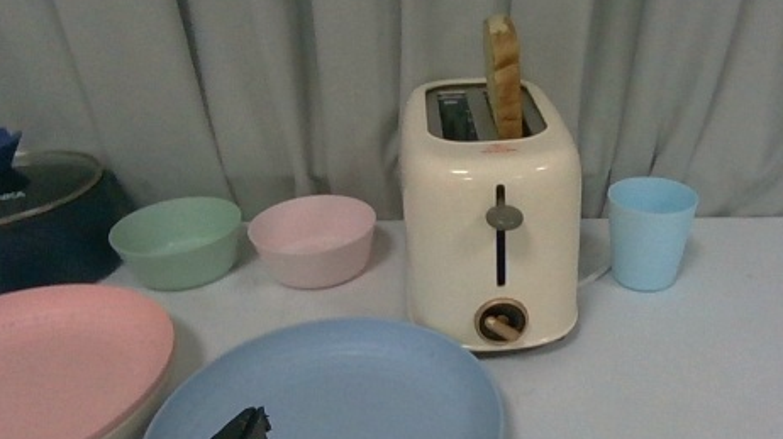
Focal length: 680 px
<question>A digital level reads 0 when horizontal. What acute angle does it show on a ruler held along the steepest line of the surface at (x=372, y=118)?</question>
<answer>84°</answer>
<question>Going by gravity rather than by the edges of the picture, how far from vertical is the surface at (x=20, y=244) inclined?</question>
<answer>5°</answer>
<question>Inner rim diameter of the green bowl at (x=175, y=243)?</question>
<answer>104 millimetres</answer>
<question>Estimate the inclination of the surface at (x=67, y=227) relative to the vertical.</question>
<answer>3°</answer>
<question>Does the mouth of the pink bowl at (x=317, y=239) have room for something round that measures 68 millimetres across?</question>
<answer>yes</answer>
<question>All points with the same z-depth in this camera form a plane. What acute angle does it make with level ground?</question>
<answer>63°</answer>
